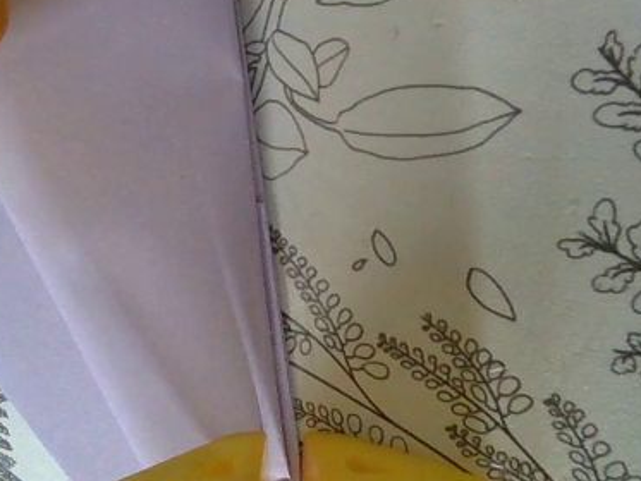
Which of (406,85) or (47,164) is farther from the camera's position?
(47,164)

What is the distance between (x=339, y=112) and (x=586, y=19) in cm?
2.8

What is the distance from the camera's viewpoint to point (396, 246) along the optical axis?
0.080m

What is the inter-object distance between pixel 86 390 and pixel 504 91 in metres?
0.082

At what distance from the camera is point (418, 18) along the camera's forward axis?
72mm

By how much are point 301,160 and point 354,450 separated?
3.6 cm

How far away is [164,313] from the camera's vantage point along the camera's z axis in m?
0.095

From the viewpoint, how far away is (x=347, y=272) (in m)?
0.084

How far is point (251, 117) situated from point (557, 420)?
0.050 meters

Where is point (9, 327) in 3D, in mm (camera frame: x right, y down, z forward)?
(-56, 16, 118)

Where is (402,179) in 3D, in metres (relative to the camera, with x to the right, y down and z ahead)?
(0.009, -0.007, 0.077)

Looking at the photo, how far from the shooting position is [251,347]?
9.1cm

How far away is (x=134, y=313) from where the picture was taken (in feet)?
0.321

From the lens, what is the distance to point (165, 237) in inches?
3.61

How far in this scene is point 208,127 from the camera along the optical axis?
0.278ft

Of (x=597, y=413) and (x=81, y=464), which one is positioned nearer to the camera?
(x=597, y=413)

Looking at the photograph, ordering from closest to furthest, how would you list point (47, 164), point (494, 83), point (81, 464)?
point (494, 83), point (47, 164), point (81, 464)

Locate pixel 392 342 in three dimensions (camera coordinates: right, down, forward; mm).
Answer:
(9, 12, 83)

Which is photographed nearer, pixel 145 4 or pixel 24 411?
pixel 145 4

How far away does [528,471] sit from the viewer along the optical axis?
0.080 meters

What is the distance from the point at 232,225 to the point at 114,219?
0.063 feet

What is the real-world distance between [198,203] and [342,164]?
0.068 ft

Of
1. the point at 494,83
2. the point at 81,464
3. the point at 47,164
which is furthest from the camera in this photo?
the point at 81,464
